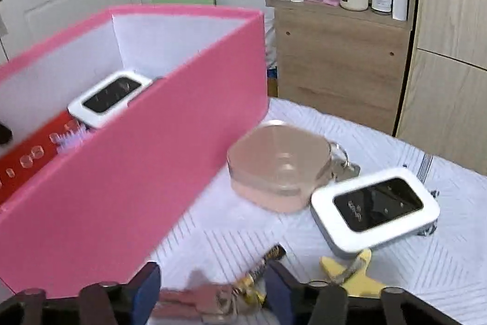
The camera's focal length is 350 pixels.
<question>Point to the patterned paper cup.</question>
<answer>Not in this picture</answer>
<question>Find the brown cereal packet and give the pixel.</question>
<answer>Not in this picture</answer>
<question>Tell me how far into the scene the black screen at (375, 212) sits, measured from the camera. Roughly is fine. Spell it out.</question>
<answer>Two hundred thirty-seven millimetres</answer>
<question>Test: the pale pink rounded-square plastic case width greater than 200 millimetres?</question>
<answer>Nope</answer>
